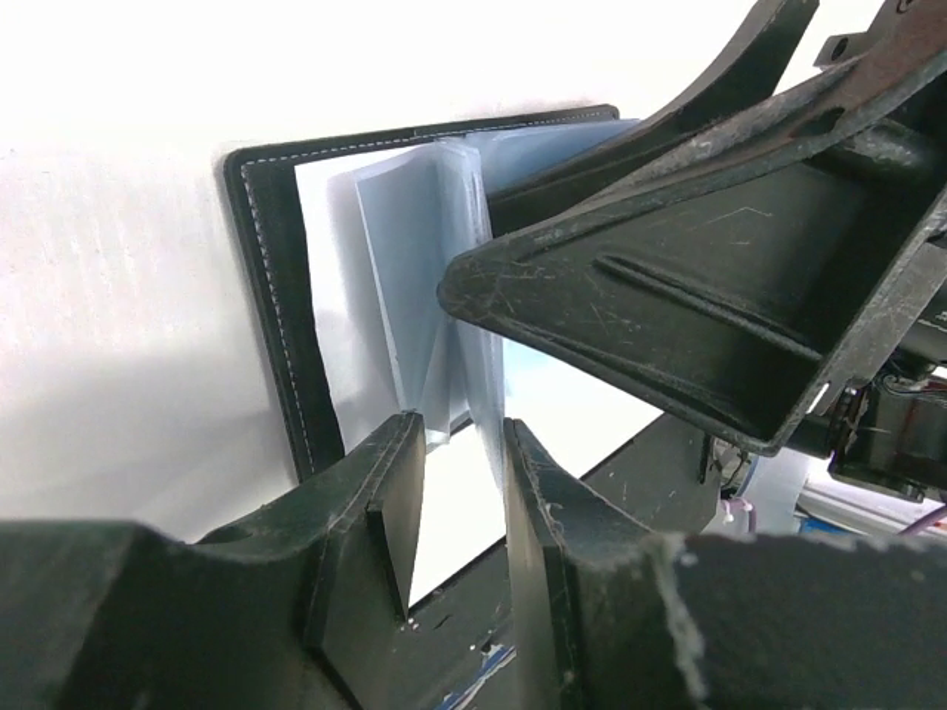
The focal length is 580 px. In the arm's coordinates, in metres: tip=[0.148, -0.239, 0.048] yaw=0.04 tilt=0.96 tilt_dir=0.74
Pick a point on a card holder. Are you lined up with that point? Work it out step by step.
Card holder: at (258, 173)
Spot straight below the gripper: (369, 384)
Offset right in the picture ≈ -0.029 m
Offset up in the picture ≈ 0.062 m
Picture right, in the arm's axes = (cos(yaw), sin(yaw)) = (cos(0.04), sin(0.04)) = (0.999, 0.040)
Picture up, in the arm's axes = (-sin(yaw), cos(yaw)) = (-0.040, 0.999)
Move = offset right × picture right + offset up × picture up = -0.029 × (0.999, 0.040) + 0.062 × (-0.040, 0.999) = (-0.031, 0.061) m
Target = tip + move = (0.148, -0.239) + (-0.031, 0.061) = (0.117, -0.178) m
Length of the move = √((-0.031)² + 0.061²) = 0.068 m
Lined up (within 0.02 m)? 0.068 ≥ 0.02, so no
